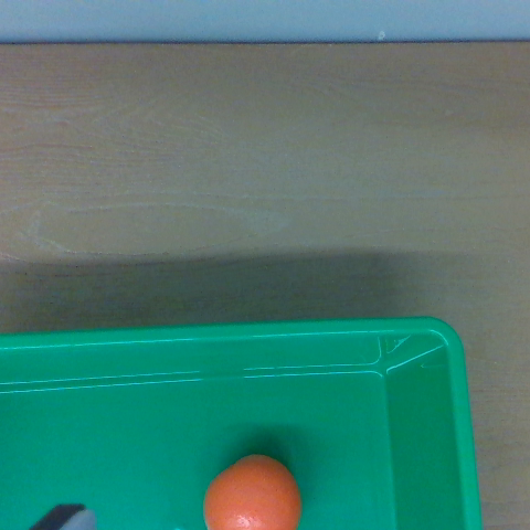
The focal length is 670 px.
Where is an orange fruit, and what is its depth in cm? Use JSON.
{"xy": [255, 496], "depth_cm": 47.1}
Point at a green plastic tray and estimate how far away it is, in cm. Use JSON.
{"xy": [118, 422], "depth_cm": 54.7}
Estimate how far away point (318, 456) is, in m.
0.558
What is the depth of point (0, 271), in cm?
56.2
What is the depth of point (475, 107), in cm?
62.7
